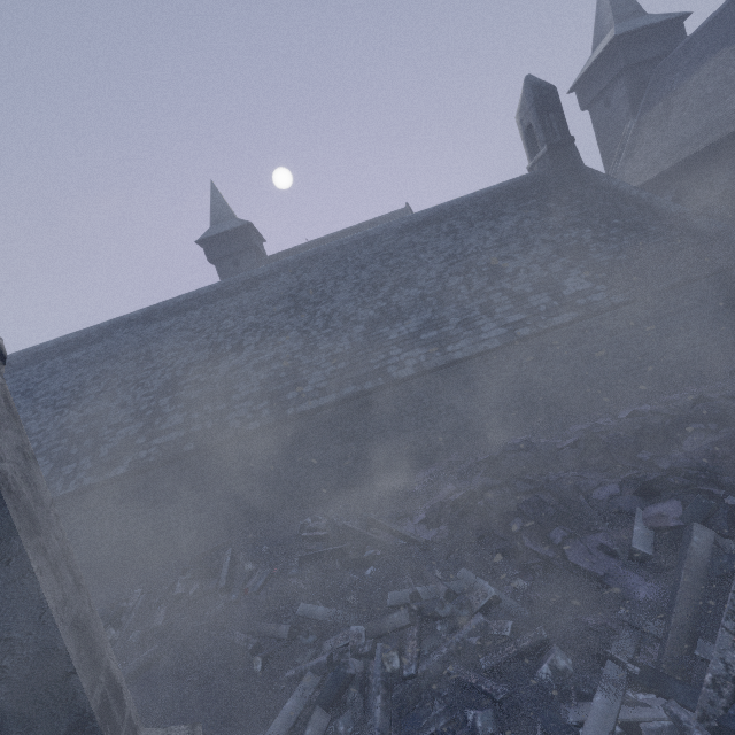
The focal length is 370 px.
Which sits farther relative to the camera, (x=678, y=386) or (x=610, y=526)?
(x=678, y=386)

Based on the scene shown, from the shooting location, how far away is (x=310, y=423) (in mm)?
11070

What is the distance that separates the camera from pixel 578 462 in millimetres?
7691

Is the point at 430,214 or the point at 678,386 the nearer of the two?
the point at 678,386

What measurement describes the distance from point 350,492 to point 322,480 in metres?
0.95

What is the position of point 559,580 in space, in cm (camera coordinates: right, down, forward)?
(255, 283, 488)

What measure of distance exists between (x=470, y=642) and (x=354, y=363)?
833 centimetres

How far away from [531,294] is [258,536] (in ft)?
35.7

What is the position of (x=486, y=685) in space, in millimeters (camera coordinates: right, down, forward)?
(1267, 3384, 3916)

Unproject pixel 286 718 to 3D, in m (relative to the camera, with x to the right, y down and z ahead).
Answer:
(-0.92, 4.00, 4.19)

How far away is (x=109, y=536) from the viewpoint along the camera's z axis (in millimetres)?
11164

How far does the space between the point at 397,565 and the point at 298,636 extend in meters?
1.92

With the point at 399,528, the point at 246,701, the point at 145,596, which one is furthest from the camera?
the point at 145,596

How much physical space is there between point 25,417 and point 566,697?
59.4ft

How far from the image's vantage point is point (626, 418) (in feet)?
27.6

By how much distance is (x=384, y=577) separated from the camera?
243 inches

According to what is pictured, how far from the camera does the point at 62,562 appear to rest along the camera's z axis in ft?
6.14

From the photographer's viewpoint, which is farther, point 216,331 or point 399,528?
point 216,331

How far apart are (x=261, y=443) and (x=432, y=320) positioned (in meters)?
6.67

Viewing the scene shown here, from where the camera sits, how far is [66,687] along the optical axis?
1609mm

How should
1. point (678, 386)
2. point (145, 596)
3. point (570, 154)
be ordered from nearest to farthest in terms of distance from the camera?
point (145, 596) < point (678, 386) < point (570, 154)

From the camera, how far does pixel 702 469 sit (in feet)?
19.6

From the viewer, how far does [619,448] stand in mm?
7105
